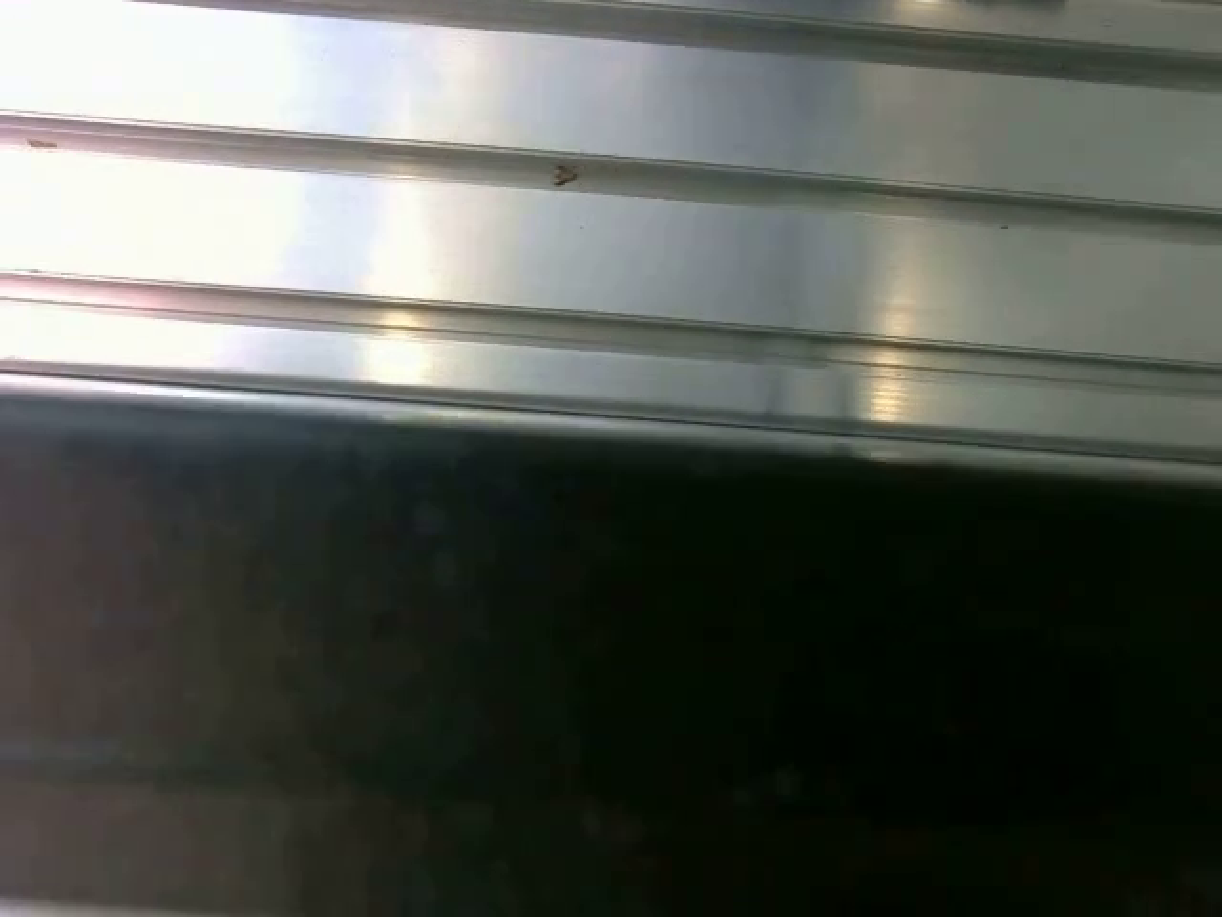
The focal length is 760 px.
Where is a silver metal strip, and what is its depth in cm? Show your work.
Pixel: (172, 65)
Edge pixels: (606, 156), (616, 42)
Size in pixels = sqrt((616 - 606)^2 + (156 - 42)^2) = 114 px
Physical size: about 2.9 cm
Distance from the camera = focal length * physical size / size in pixels = 760 * 2.9 / 114 = 19.3 cm
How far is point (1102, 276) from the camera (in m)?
0.197
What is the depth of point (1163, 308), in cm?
19.7
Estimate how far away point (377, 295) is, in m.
0.196
